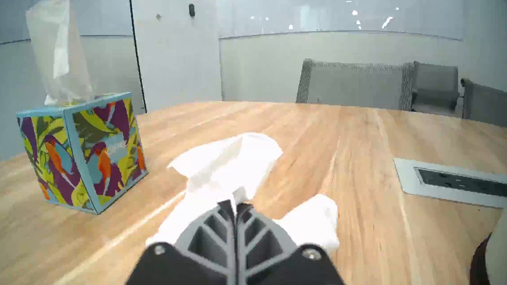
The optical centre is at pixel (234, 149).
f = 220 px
Prompt: Tell me the x, y and z of the crumpled white tissue as seen from the camera, in cm, with x forward, y left, z up.
Response: (15.0, 0.3, -1.3)

